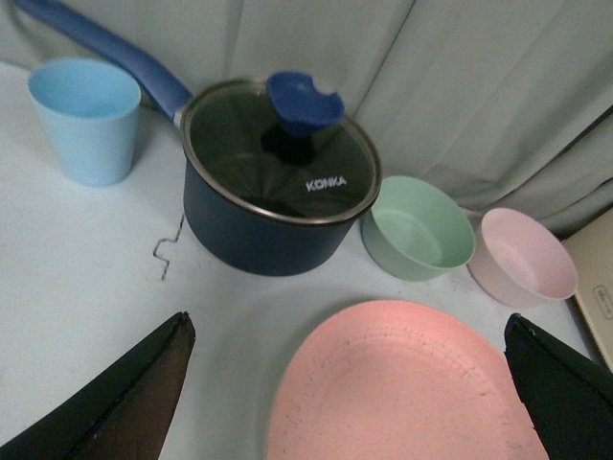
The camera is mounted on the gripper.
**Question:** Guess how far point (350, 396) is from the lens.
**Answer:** Approximately 28.6 cm.

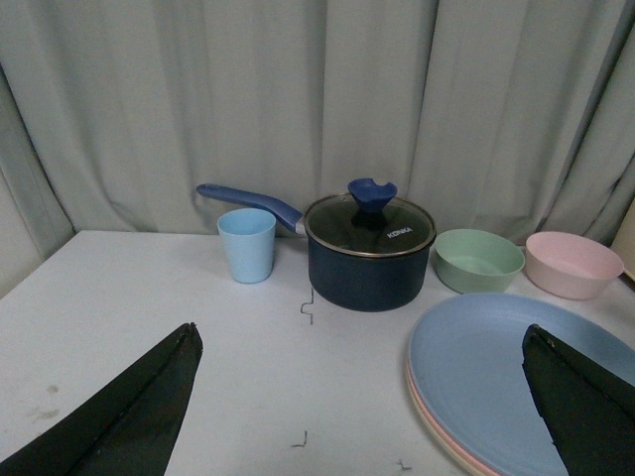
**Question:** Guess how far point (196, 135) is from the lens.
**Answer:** Approximately 54.4 cm.

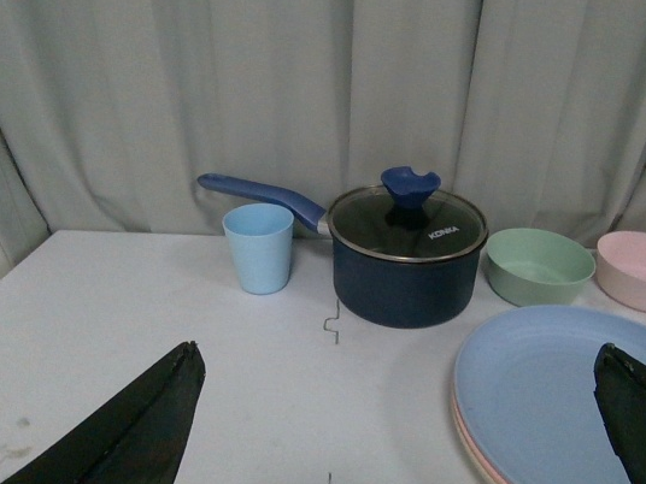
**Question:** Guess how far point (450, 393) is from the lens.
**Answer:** Approximately 41.7 cm.

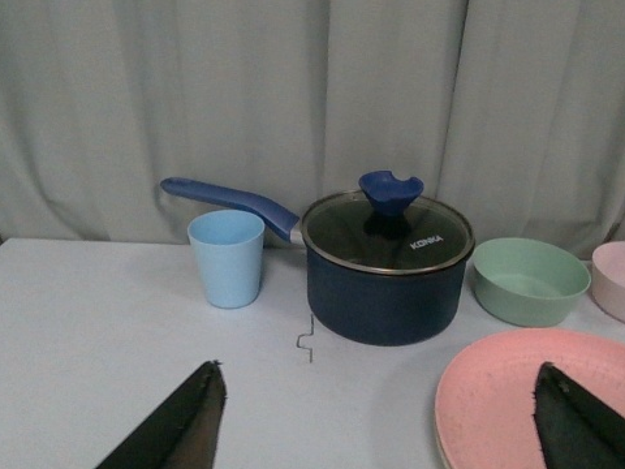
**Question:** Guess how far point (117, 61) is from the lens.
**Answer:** Approximately 51.4 cm.

